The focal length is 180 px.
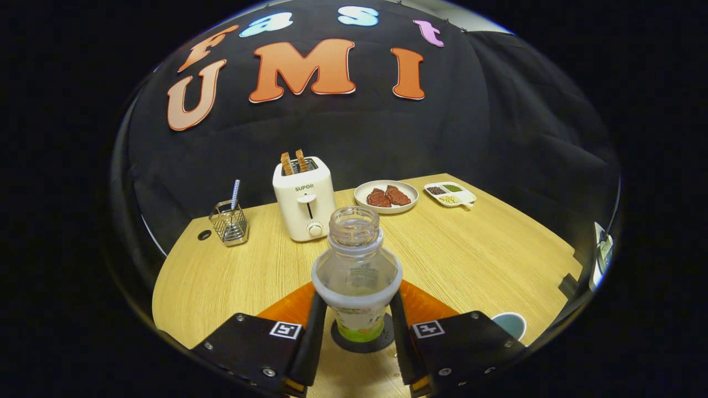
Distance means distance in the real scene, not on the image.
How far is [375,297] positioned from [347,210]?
62 mm

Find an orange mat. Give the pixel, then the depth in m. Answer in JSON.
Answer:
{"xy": [287, 304], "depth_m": 0.097}

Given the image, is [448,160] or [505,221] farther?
[448,160]

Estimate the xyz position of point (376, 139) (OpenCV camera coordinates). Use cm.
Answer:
(7.1, -29.0, 64.4)

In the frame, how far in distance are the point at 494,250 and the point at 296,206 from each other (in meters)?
0.461

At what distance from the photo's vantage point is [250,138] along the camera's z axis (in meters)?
0.477

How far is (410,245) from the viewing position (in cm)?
37.5

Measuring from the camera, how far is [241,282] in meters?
0.280

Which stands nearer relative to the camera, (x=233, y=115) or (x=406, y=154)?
(x=233, y=115)

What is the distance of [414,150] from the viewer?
727 millimetres

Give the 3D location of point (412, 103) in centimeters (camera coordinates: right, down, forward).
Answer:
(22.7, -48.9, 61.4)

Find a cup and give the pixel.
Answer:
(510,324)

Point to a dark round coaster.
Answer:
(362,347)

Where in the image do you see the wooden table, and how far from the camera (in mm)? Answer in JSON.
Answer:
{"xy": [475, 254], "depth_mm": 329}

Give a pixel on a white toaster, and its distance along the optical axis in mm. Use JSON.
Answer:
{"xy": [304, 199], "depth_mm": 332}

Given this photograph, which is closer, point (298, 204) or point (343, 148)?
point (298, 204)

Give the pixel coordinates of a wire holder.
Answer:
(229, 223)

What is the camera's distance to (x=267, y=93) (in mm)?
415

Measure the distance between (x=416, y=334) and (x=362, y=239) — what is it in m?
0.065

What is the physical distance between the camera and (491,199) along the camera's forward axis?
52.2 cm

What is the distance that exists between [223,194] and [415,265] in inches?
25.97

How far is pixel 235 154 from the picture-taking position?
481 mm

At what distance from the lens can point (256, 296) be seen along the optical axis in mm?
257
